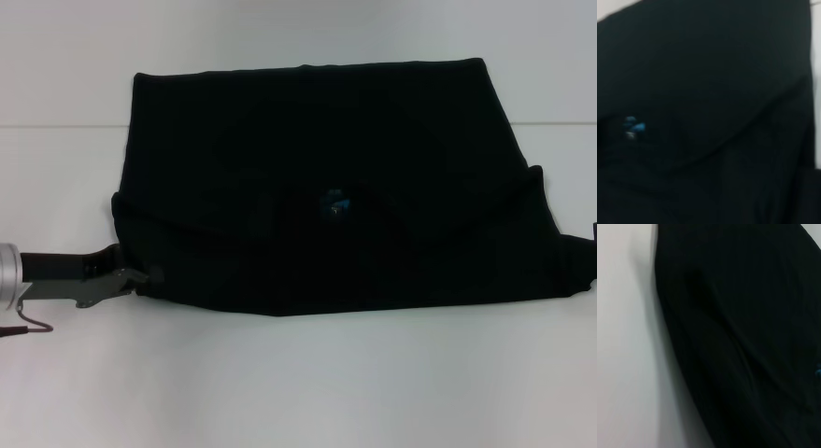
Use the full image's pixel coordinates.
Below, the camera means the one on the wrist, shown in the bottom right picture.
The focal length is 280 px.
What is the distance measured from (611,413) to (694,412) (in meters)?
0.06

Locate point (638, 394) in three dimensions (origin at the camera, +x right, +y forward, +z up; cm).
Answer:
(-4.1, 16.9, -3.4)

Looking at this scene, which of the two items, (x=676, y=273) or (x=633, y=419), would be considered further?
(x=676, y=273)

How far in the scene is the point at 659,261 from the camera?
213 millimetres

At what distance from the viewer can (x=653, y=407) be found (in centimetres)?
17.4

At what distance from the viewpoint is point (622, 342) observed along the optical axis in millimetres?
170

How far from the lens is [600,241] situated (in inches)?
7.00

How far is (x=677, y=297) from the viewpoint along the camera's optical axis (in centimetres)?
21.3

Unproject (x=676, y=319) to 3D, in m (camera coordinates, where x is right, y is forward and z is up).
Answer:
(-0.024, 0.204, 0.012)

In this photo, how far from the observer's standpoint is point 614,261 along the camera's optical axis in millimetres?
182

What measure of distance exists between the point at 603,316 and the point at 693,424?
91 millimetres

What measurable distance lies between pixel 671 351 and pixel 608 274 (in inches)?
2.48

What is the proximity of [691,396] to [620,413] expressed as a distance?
56mm

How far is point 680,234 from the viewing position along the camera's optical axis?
0.24m

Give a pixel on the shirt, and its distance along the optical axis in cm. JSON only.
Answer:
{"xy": [760, 336], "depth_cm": 29.5}

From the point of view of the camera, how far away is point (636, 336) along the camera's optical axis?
0.18m

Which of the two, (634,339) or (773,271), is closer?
(634,339)
